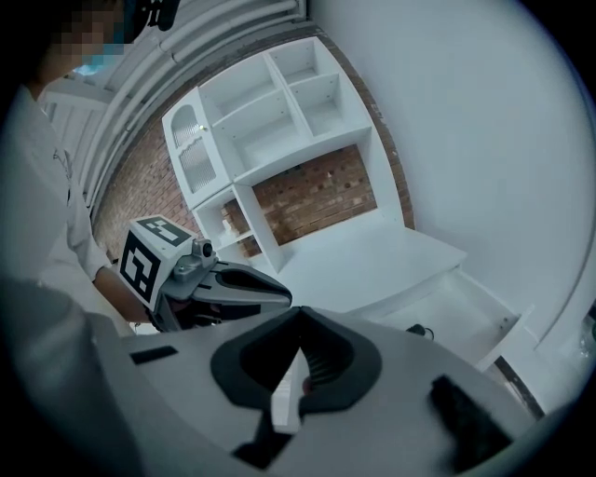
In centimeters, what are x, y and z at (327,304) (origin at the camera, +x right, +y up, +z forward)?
(8.2, -20.2, 39.7)

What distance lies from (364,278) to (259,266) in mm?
675

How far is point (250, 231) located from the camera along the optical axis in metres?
0.679

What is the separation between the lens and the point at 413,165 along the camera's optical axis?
70.5cm

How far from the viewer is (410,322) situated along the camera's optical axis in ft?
1.050

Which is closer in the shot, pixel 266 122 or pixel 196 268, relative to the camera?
pixel 196 268

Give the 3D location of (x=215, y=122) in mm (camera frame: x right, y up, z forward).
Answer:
(-459, 624, 570)

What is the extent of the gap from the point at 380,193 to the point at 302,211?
0.503m

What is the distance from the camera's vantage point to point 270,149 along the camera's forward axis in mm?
770

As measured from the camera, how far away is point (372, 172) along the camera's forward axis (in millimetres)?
712

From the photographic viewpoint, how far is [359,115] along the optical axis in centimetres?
51.4

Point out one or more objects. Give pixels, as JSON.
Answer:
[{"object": "drawer", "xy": [470, 302]}]

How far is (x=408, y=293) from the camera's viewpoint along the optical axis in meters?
0.365

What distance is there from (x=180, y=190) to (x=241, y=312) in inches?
52.07

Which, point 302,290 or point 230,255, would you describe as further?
point 230,255

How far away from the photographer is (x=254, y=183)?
0.814 meters

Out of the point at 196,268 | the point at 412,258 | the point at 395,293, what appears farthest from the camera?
the point at 412,258

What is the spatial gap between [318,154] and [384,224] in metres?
0.553
